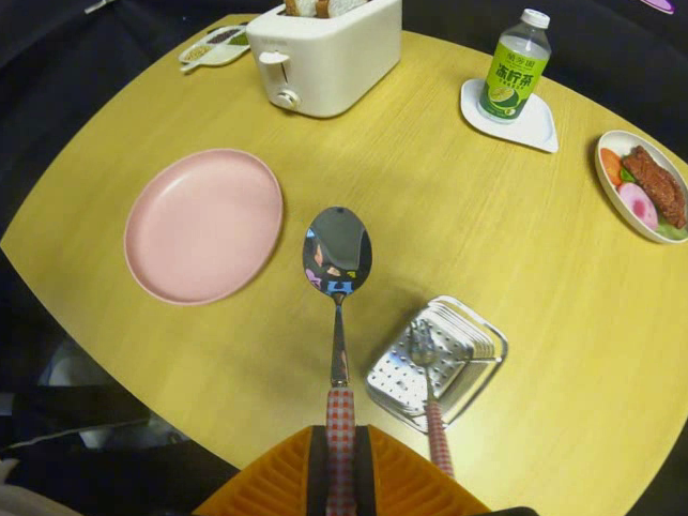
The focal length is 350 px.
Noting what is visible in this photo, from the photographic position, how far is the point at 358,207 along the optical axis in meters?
0.380

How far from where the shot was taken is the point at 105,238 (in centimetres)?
38.9

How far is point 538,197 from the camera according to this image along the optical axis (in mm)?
368

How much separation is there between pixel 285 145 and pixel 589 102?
50.6 cm

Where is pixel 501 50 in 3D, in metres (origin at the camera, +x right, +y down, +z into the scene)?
(0.174, -0.276, 0.301)

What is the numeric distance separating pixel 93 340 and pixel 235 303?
8.14 inches

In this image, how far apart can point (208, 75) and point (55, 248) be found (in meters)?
0.418

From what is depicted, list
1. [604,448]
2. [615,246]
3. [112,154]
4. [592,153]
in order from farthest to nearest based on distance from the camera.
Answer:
1. [112,154]
2. [592,153]
3. [615,246]
4. [604,448]

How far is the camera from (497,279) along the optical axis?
0.337m

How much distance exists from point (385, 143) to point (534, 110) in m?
0.232

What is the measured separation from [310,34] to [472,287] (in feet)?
1.130

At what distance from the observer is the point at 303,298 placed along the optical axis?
34.3cm

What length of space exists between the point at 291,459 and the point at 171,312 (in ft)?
0.973

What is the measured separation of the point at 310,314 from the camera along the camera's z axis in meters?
0.336

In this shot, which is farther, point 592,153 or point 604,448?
point 592,153

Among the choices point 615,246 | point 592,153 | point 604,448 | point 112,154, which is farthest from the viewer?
point 112,154

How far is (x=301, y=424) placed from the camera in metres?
0.295

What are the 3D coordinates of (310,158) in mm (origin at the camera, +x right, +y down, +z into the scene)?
(-40, -139, 412)

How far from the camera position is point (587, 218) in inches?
13.91

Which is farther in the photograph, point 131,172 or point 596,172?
point 131,172

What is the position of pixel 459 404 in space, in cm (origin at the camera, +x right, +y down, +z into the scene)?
(10.6, 15.0, 28.0)

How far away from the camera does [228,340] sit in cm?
33.0

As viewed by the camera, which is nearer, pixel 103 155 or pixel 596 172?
pixel 596 172
